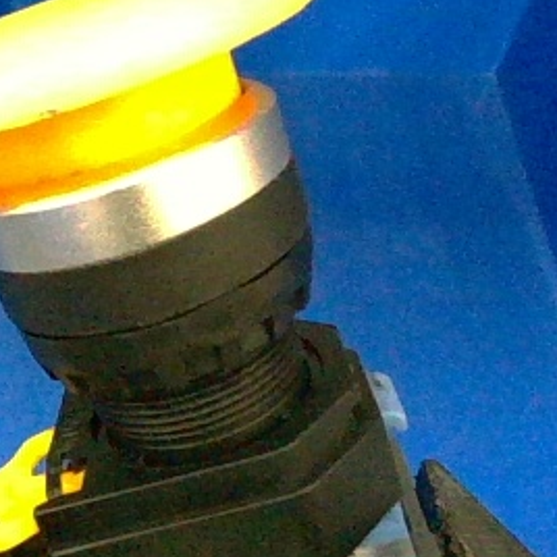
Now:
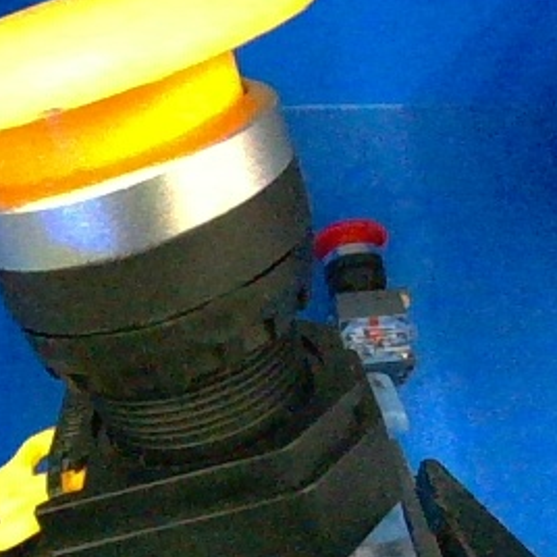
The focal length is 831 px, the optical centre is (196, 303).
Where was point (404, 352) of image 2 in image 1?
hidden
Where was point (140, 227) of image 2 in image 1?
moved
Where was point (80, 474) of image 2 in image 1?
on the gripper
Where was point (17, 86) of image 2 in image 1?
moved
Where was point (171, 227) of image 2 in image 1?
moved
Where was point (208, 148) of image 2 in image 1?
moved
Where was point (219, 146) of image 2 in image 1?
moved
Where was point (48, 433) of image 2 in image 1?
on the gripper
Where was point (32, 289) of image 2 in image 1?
on the gripper
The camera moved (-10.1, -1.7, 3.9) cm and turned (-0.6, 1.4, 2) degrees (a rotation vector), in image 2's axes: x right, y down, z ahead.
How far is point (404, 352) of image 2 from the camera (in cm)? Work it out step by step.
In image 1: hidden, so can't triangulate
Depth: about 38.1 cm
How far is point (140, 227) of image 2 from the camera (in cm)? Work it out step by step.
In image 1: it moved, so can't triangulate
Depth: about 6.7 cm
